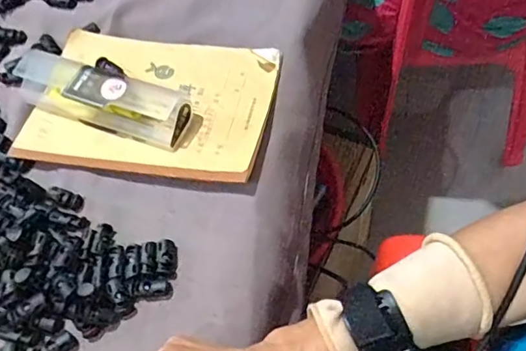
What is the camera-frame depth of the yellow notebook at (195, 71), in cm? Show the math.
Edges: (32, 110), (264, 132)
True size parallel to the image plane ≈ 20.5 cm
Apparent size = √((264 - 32)² + (132 - 110)²) = 233 px
Focal length ≈ 510 px
Distance = focal length · true size / apparent size = 510 · 20.5 / 233 = 44.9 cm
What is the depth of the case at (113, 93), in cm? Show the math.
Edges: (12, 69), (188, 125)
True size parallel to the image plane ≈ 15.8 cm
Apparent size = √((188 - 12)² + (125 - 69)²) = 185 px
Distance = focal length · true size / apparent size = 510 · 15.8 / 185 = 43.6 cm
